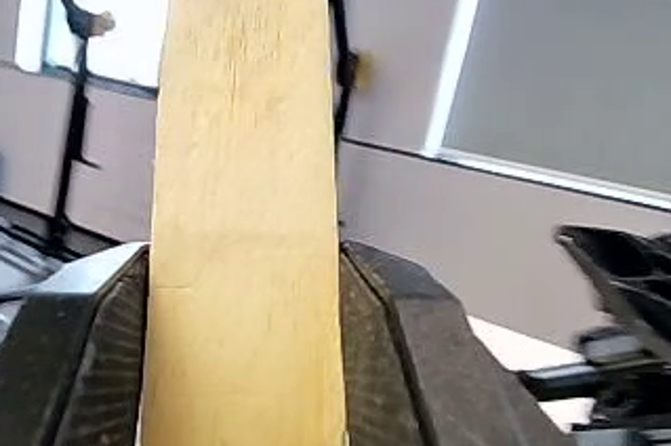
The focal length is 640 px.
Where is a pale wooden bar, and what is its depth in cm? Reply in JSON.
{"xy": [247, 15], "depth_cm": 11.3}
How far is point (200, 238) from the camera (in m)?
0.099
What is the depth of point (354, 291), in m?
0.091
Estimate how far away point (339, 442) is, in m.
0.089
